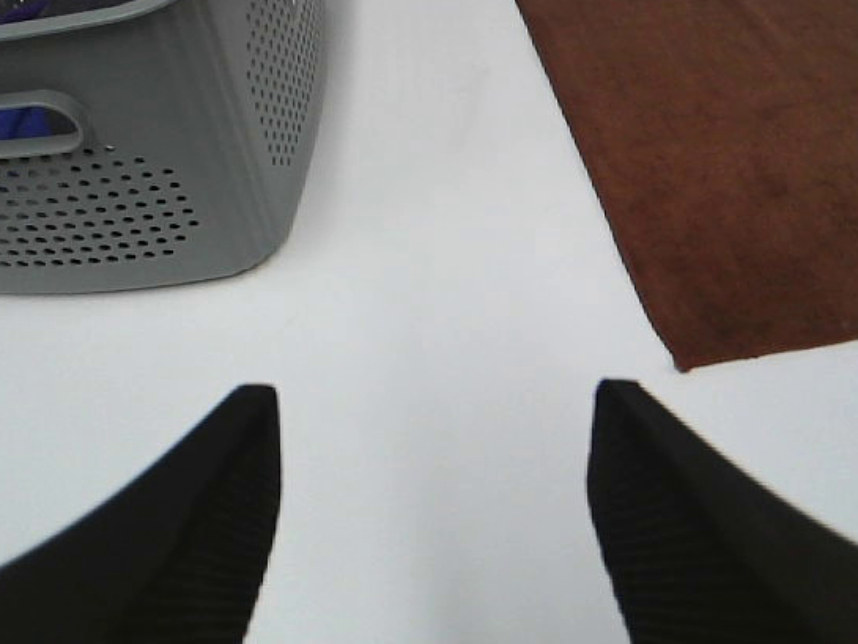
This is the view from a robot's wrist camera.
**Looking at the image, does the basket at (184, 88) sit to the right of the end effector? Reply YES or NO.**
NO

**in gripper frame, up/down to the basket? Reply in plain English.**
Target offset 7 mm up.

**I want to know how far the basket is from the camera. Reply in plain English.**
The basket sits about 357 mm away.

